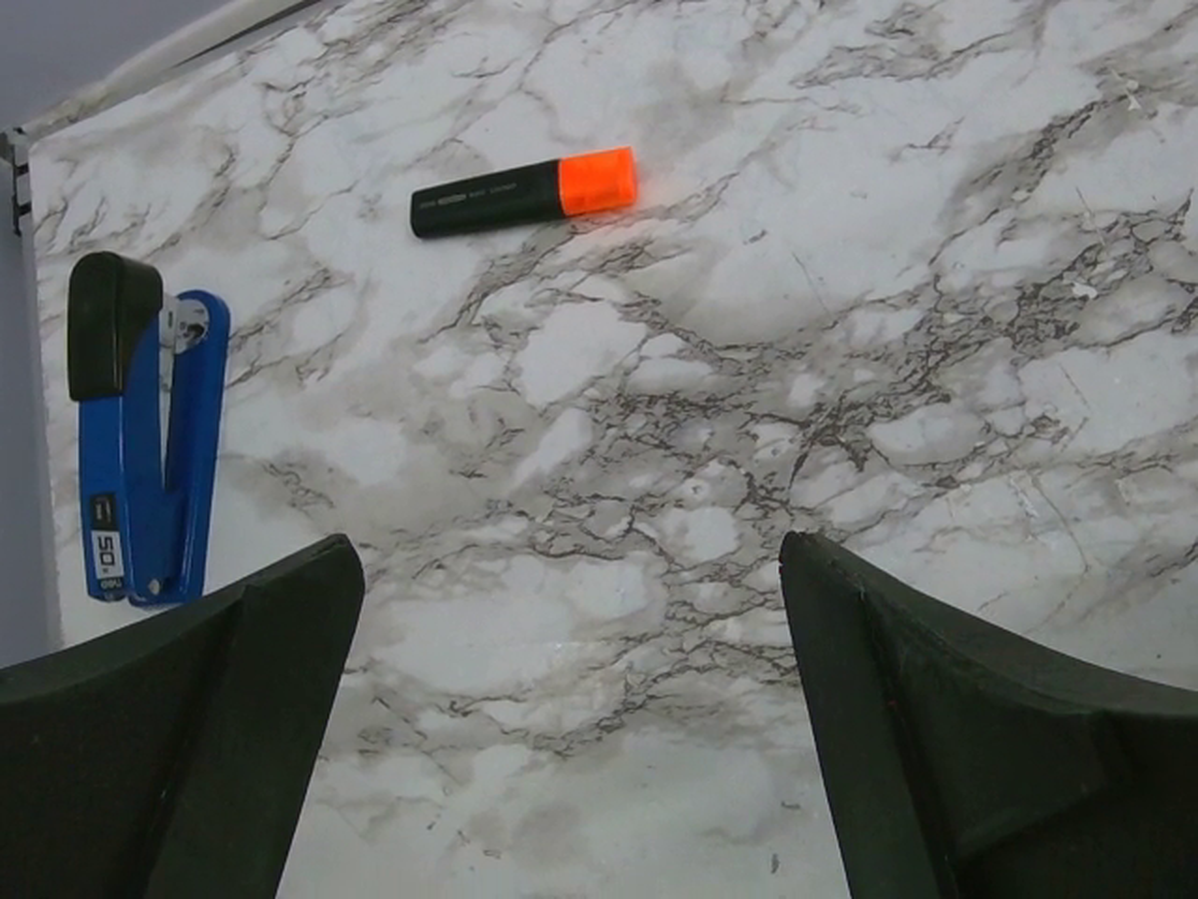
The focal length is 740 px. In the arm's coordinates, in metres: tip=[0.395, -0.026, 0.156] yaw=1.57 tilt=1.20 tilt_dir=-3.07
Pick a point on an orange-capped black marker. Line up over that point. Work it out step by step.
Orange-capped black marker: pixel (592, 182)
Where the gripper would land: (659, 620)
Offset right in the picture ≈ -0.020 m
Offset up in the picture ≈ 0.185 m
Picture right, in the arm's axes = (cos(yaw), sin(yaw)) = (cos(1.57), sin(1.57)) = (0.001, 1.000)
Picture up, in the arm's axes = (-sin(yaw), cos(yaw)) = (-1.000, 0.001)
Move = offset right × picture right + offset up × picture up = -0.020 × (0.001, 1.000) + 0.185 × (-1.000, 0.001) = (-0.185, -0.020) m
Goal = tip + move = (0.395, -0.026) + (-0.185, -0.020) = (0.210, -0.046) m
Distance to move = √((-0.185)² + (-0.020)²) = 0.186 m
Already lined up (within 0.02 m)? 0.186 ≥ 0.02, so no
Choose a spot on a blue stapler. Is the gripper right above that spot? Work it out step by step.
Blue stapler: pixel (146, 351)
Where the gripper would land: (659, 620)
Offset right in the picture ≈ -0.211 m
Offset up in the picture ≈ 0.115 m
Picture right, in the arm's axes = (cos(yaw), sin(yaw)) = (cos(1.57), sin(1.57)) = (0.001, 1.000)
Picture up, in the arm's axes = (-sin(yaw), cos(yaw)) = (-1.000, 0.001)
Move = offset right × picture right + offset up × picture up = -0.211 × (0.001, 1.000) + 0.115 × (-1.000, 0.001) = (-0.115, -0.211) m
Goal = tip + move = (0.395, -0.026) + (-0.115, -0.211) = (0.280, -0.237) m
Distance to move = √((-0.115)² + (-0.211)²) = 0.240 m
Lined up (within 0.02 m)? 0.240 ≥ 0.02, so no
